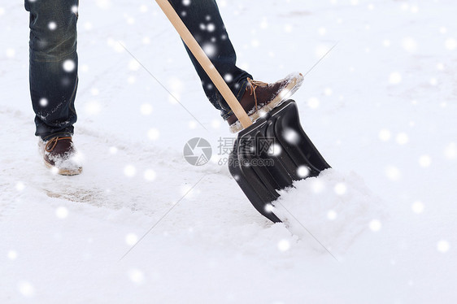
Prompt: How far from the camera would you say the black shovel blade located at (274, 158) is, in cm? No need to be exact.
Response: roughly 218 centimeters

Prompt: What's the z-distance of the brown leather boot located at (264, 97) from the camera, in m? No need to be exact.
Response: roughly 2.38 meters

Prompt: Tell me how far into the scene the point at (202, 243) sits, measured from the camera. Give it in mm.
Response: roughly 2051 millimeters

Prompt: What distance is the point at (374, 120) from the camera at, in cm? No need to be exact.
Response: roughly 281 centimeters

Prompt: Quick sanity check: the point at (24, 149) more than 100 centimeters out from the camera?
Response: yep

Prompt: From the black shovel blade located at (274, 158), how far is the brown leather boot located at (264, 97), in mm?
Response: roughly 293 millimeters

